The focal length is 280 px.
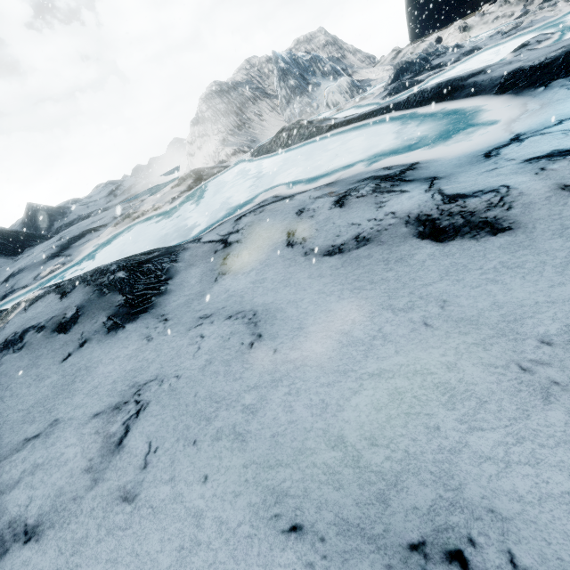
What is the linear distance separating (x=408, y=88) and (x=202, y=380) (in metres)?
16.4

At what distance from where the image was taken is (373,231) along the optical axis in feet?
12.9

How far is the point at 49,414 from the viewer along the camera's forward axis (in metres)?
3.57

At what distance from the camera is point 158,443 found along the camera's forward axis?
8.49 feet

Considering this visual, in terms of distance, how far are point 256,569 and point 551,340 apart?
241cm

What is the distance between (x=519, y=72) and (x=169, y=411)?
10894 mm

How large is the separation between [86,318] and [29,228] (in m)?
41.1

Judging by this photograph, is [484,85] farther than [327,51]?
No

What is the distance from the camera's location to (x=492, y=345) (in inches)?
84.7

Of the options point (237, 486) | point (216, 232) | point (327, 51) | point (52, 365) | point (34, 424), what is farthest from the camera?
point (327, 51)

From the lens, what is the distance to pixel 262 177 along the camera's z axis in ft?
41.5

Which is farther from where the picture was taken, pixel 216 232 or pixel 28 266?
pixel 28 266

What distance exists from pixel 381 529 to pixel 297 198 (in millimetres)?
6012

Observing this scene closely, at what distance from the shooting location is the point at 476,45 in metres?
15.0

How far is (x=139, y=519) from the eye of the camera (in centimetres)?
212

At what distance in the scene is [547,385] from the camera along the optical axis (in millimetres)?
1814

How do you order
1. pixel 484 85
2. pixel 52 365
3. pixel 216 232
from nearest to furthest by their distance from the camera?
1. pixel 52 365
2. pixel 216 232
3. pixel 484 85

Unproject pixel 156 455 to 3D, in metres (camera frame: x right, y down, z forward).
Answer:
(-1.13, 1.49, 2.50)

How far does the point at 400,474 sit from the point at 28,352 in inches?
245

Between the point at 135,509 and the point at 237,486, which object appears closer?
the point at 237,486

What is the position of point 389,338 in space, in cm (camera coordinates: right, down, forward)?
(95, 49, 259)

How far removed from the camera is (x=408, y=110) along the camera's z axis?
1022 centimetres

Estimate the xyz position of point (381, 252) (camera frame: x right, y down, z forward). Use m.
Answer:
(1.21, -0.41, 3.57)
